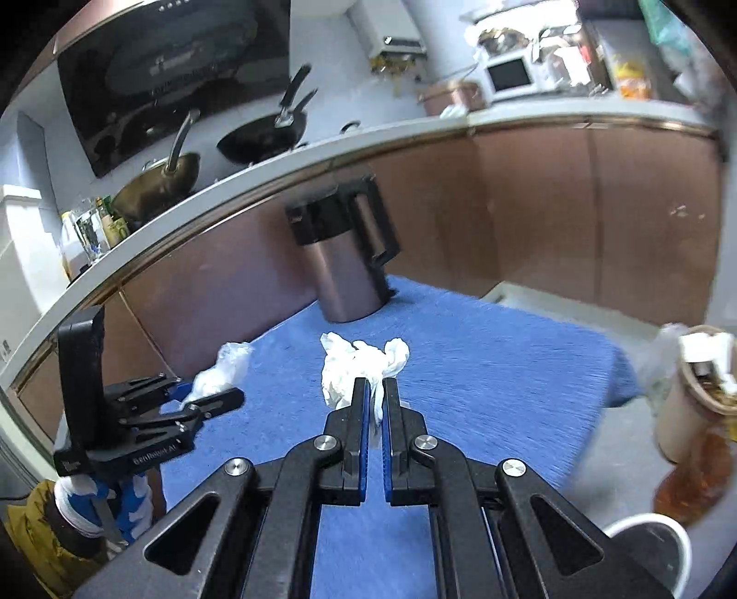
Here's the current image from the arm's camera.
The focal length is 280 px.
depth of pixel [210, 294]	53.6 centimeters
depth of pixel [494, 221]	99.7 centimeters
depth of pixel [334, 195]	42.8 centimeters
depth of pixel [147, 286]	44.7 centimeters
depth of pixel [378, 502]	22.2 centimeters
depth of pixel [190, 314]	52.0 centimeters
